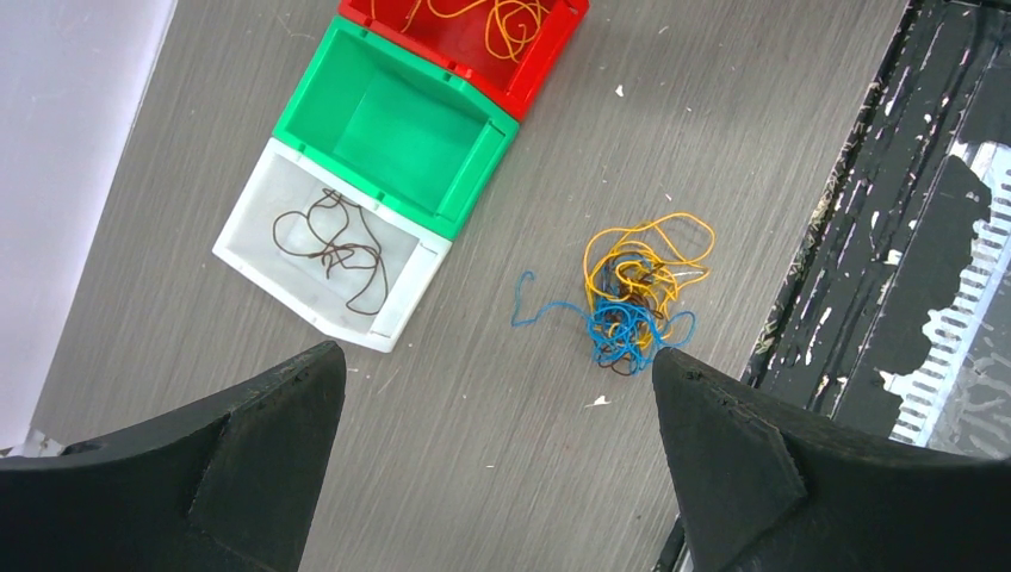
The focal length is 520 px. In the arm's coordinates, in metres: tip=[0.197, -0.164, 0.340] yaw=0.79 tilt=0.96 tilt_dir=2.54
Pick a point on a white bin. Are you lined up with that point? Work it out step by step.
White bin: pixel (256, 256)
Spot straight below the gripper: (588, 330)
Gap right in the picture ≈ -0.307 m
Gap up in the picture ≈ 0.070 m
Picture right, in the arm's axes = (cos(yaw), sin(yaw)) = (cos(0.79), sin(0.79)) = (0.704, 0.710)
Picture up, in the arm's axes = (-sin(yaw), cos(yaw)) = (-0.710, 0.704)
Move = gap right × picture right + gap up × picture up = -0.307 × (0.704, 0.710) + 0.070 × (-0.710, 0.704) = (-0.266, -0.169) m
Goal = tip + move = (0.197, -0.164) + (-0.266, -0.169) = (-0.069, -0.333) m
Length of the move = √((-0.266)² + (-0.169)²) = 0.315 m
Lined up (within 0.02 m)? 0.315 ≥ 0.02, so no
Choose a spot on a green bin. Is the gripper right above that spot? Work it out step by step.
Green bin: pixel (399, 125)
Spot straight below the gripper: (588, 330)
Gap right in the picture ≈ -0.184 m
Gap up in the picture ≈ 0.202 m
Picture right, in the arm's axes = (cos(yaw), sin(yaw)) = (cos(0.79), sin(0.79)) = (0.704, 0.710)
Picture up, in the arm's axes = (-sin(yaw), cos(yaw)) = (-0.710, 0.704)
Move = gap right × picture right + gap up × picture up = -0.184 × (0.704, 0.710) + 0.202 × (-0.710, 0.704) = (-0.273, 0.012) m
Goal = tip + move = (0.197, -0.164) + (-0.273, 0.012) = (-0.076, -0.152) m
Length of the move = √((-0.273)² + 0.012²) = 0.273 m
Lined up (within 0.02 m)? 0.273 ≥ 0.02, so no
